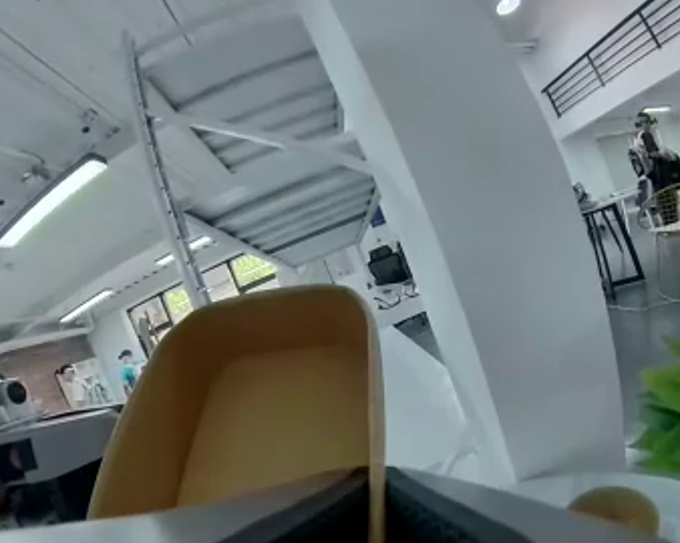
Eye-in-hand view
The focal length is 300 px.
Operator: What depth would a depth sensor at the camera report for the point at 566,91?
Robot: 4.145 meters
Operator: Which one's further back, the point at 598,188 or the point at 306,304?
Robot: the point at 598,188
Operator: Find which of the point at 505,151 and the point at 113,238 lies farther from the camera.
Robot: the point at 113,238
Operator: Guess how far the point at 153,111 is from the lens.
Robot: 0.641 meters
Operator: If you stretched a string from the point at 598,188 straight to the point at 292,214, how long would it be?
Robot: 5.580 meters
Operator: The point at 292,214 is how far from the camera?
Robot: 1.132 meters
